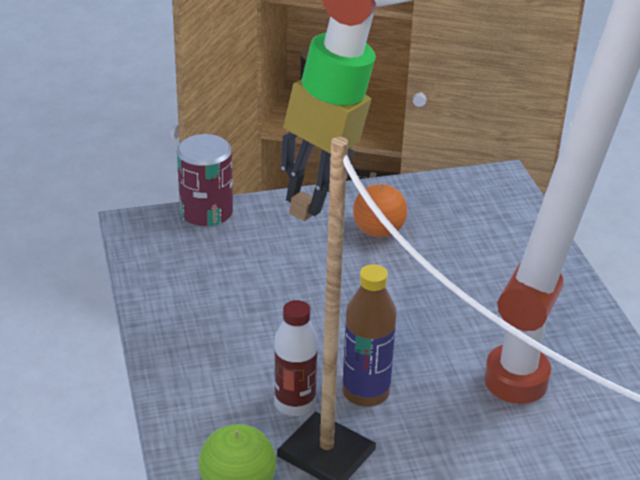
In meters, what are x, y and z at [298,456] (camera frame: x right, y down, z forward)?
(-0.023, 0.236, 1.342)

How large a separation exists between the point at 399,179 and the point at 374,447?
1.781 ft

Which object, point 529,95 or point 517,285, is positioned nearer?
point 517,285

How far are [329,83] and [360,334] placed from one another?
27.8cm

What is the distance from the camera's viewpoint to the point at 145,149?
315.3 centimetres

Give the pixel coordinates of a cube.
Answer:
(301, 206)

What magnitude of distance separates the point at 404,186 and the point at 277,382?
0.49 metres

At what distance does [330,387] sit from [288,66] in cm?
157.8

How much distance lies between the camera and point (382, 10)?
238.1 cm

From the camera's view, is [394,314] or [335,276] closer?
[335,276]

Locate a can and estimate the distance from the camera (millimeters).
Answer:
[205, 180], 1643 millimeters

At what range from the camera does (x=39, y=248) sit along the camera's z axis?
9.228 feet

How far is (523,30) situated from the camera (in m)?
2.33

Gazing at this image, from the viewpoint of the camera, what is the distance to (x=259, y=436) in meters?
1.29

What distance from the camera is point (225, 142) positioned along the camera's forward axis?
5.465ft

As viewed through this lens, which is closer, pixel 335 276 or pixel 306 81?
pixel 335 276

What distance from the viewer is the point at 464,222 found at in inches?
67.73

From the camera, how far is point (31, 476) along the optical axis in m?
2.27

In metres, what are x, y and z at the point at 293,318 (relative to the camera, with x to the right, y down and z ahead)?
(-0.029, 0.085, 1.334)
